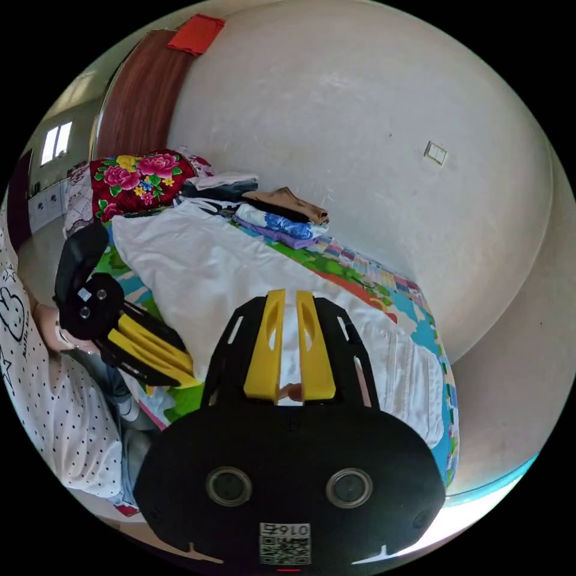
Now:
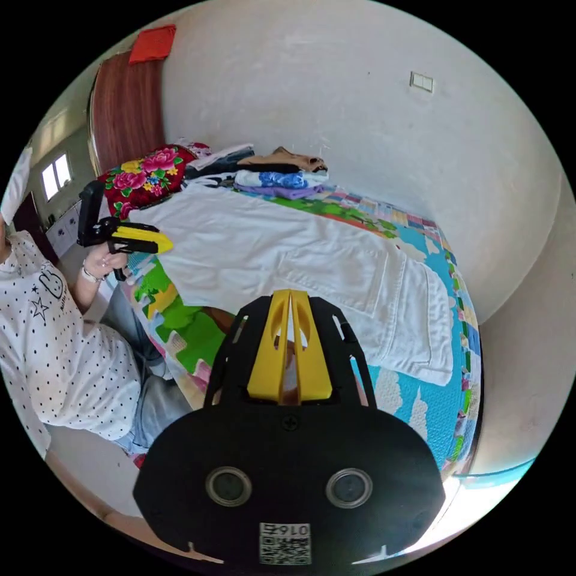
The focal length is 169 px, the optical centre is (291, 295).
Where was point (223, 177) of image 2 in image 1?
[223, 206]
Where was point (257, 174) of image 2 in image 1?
[263, 214]
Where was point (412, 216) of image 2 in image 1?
[398, 278]
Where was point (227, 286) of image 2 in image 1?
hidden
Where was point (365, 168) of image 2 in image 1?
[362, 226]
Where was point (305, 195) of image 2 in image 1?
[305, 245]
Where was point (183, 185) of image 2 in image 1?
[177, 201]
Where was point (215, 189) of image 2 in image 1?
[212, 217]
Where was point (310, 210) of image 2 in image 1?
[313, 265]
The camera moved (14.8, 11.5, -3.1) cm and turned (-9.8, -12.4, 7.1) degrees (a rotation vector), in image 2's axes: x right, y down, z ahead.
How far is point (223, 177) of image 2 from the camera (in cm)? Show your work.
In image 1: (223, 206)
Lens distortion: too large to triangulate
Estimated depth ≈ 86.4 cm
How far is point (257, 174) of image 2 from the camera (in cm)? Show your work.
In image 1: (263, 214)
Lens distortion: too large to triangulate
Estimated depth ≈ 79.7 cm
